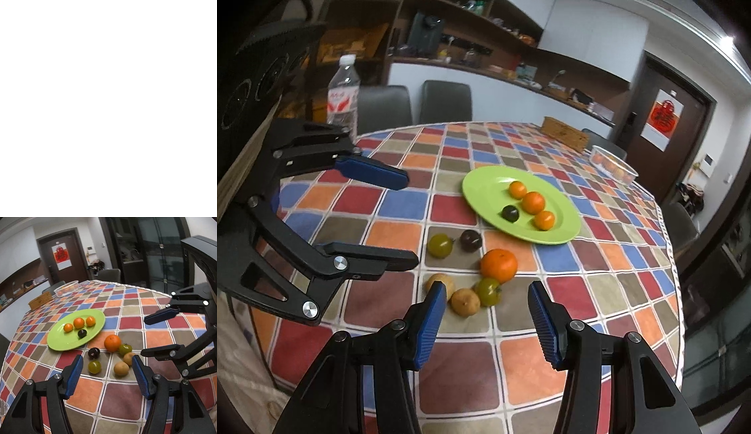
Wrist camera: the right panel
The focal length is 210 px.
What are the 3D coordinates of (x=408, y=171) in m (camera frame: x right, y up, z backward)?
(-0.145, 0.109, -0.351)

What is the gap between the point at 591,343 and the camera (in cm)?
6.5

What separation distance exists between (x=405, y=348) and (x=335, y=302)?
14.3 cm

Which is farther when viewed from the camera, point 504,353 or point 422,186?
point 422,186

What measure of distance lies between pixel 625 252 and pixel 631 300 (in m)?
0.131

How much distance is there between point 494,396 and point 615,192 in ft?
2.391

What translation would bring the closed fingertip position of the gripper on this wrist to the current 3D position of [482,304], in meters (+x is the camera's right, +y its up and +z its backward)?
(-0.006, -0.041, -0.073)

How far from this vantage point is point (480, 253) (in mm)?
255

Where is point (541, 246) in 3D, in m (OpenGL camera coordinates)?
(0.081, -0.024, -0.295)

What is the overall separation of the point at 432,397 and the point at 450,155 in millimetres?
448

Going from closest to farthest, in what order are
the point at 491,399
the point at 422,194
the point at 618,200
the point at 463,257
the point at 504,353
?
the point at 491,399 < the point at 504,353 < the point at 463,257 < the point at 422,194 < the point at 618,200

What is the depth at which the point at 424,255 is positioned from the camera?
0.228 m

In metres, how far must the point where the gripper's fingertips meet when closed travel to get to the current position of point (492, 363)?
0.089

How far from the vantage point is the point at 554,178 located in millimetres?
515

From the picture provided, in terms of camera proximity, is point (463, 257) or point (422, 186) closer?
point (463, 257)

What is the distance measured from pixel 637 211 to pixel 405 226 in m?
0.703

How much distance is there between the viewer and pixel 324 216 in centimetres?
22.0

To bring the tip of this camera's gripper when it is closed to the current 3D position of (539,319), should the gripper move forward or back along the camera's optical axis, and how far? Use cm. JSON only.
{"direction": "back", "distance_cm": 3.4}

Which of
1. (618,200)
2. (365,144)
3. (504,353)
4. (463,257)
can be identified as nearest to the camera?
(504,353)

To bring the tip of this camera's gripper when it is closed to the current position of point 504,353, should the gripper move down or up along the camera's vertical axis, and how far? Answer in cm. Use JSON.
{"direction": "down", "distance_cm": 7.9}

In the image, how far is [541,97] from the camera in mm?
1737

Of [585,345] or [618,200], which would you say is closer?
[585,345]

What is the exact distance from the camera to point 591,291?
0.254m

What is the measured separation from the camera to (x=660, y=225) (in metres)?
0.569

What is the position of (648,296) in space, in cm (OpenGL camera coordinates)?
(29.6, -12.1, -27.5)

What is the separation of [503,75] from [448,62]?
66.5 centimetres

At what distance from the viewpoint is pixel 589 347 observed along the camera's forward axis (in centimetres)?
6.3
